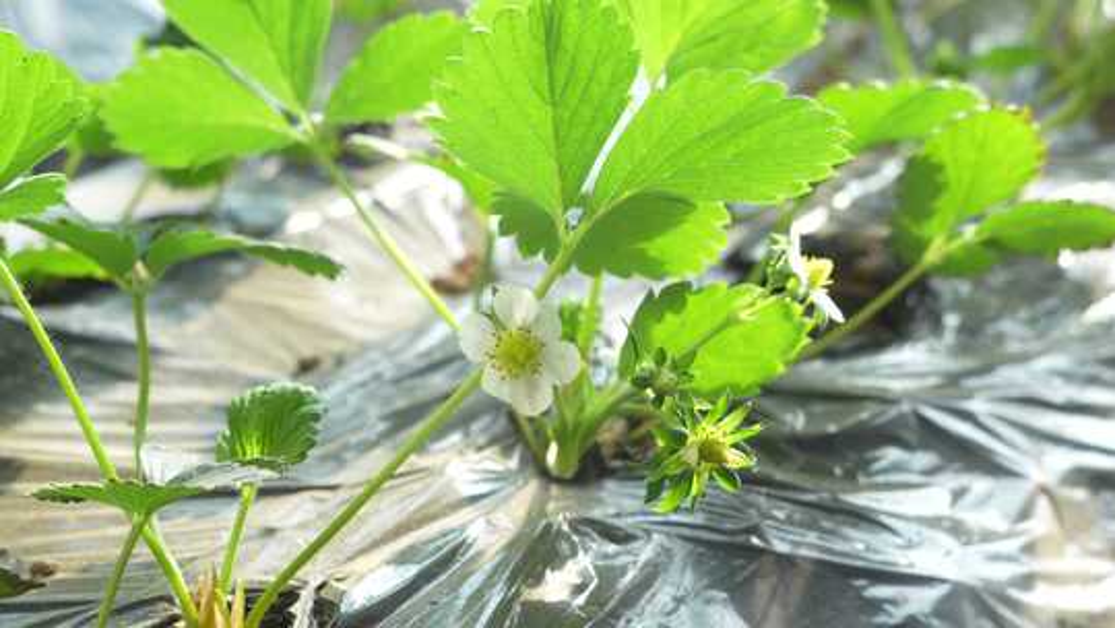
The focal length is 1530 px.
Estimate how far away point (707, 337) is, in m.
0.348
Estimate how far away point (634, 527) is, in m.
0.372
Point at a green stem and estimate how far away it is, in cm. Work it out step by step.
Location: (376, 228)
Opposite edges: (302, 122), (455, 329)
Span in the image = √((455 - 302)² + (329 - 122)²) = 257 px
Actual span ≈ 6.8 cm
Depth = focal length × actual span / span in the image = 1530 × 6.8 / 257 = 40.5 cm
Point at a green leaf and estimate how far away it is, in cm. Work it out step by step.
Location: (723, 145)
Opposite edges: (612, 153), (843, 133)
Span in the image = √((843 - 612)² + (153 - 133)²) = 232 px
Actual span ≈ 5.0 cm
Depth = focal length × actual span / span in the image = 1530 × 5.0 / 232 = 33.0 cm
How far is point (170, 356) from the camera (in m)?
0.480
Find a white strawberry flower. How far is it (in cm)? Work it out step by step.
Location: (521, 350)
Opposite edges: (496, 288), (548, 407)
Span in the image = √((548 - 496)² + (407 - 288)²) = 130 px
Actual span ≈ 2.9 cm
Depth = focal length × actual span / span in the image = 1530 × 2.9 / 130 = 34.1 cm
